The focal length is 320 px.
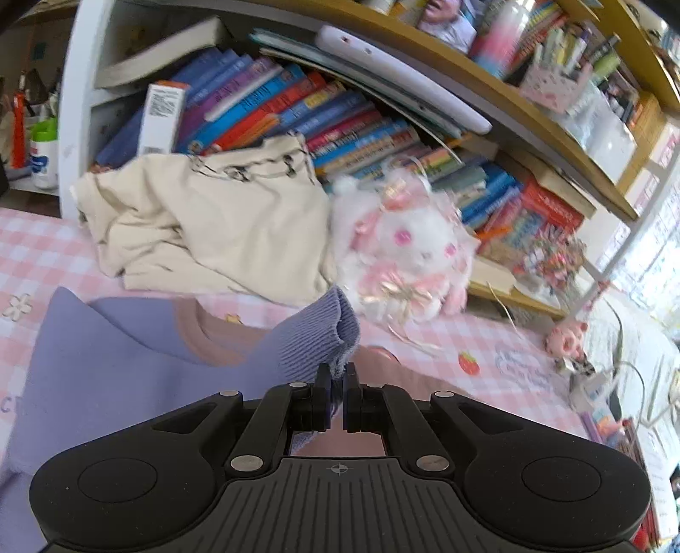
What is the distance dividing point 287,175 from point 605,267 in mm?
652

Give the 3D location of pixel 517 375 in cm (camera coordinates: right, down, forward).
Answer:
(27.0, 12.5, 42.3)

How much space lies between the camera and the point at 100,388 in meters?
0.18

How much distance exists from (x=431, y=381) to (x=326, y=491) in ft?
1.00

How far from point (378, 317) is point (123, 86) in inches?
18.09

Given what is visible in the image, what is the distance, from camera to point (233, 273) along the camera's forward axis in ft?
1.07

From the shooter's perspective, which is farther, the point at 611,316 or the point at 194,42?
the point at 611,316

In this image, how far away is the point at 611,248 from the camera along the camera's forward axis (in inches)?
20.17

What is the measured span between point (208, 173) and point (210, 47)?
6.90 inches

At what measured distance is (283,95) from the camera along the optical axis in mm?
338

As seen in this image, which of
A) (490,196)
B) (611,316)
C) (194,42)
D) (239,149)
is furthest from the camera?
(611,316)

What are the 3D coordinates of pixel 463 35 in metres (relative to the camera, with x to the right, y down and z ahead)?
(0.152, -0.321, 0.273)

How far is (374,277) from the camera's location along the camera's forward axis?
0.36 meters

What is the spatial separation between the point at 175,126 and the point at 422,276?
33.4 cm

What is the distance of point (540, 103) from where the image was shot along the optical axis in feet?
1.00

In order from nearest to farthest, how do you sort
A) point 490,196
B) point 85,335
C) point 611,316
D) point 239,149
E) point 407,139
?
1. point 85,335
2. point 239,149
3. point 407,139
4. point 490,196
5. point 611,316

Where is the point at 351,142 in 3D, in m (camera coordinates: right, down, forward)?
(0.013, -0.199, 0.384)

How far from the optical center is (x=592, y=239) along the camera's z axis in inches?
21.12

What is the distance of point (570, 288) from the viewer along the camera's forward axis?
587 mm

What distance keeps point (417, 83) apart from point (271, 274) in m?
0.25

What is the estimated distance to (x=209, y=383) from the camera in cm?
23.4

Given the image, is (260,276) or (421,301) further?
(421,301)

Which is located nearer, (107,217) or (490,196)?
(107,217)
